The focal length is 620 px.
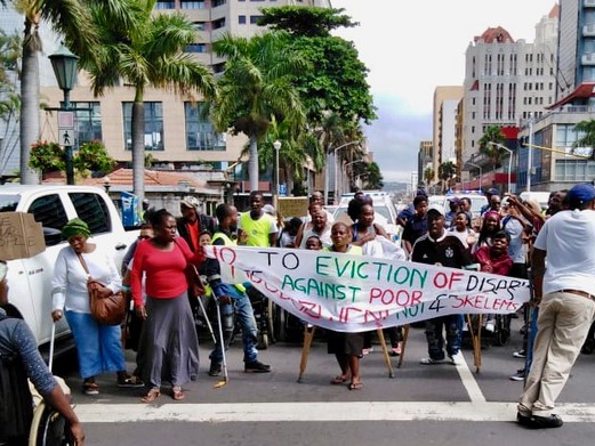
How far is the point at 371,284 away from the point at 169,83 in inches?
555

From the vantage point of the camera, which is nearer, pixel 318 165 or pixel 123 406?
pixel 123 406

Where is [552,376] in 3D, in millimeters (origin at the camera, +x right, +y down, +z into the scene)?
(2013, 1218, 4785)

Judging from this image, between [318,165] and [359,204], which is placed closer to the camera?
[359,204]

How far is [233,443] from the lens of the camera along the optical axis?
458 cm

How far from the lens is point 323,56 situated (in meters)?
39.6

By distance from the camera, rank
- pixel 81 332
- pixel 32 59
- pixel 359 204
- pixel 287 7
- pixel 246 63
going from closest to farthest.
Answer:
1. pixel 81 332
2. pixel 359 204
3. pixel 32 59
4. pixel 246 63
5. pixel 287 7

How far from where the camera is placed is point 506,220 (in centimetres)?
851

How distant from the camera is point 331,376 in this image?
6.37 m

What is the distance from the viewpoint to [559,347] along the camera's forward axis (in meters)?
4.83

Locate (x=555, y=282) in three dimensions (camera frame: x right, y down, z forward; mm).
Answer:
(2070, 476, 4887)

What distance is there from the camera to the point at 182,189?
29.7m

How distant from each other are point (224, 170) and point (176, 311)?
5244 cm

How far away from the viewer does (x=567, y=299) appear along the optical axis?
4786 millimetres

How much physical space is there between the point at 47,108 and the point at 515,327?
1301cm

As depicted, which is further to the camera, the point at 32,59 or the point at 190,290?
the point at 32,59

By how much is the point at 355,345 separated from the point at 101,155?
66.2 feet

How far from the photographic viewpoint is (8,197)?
6.21m

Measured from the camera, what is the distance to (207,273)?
6724 millimetres

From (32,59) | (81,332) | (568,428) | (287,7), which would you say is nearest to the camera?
(568,428)

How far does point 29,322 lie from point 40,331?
0.29 m

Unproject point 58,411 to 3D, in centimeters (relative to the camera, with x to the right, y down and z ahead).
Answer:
(-125, 99, 324)

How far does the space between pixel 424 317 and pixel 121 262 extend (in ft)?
12.1
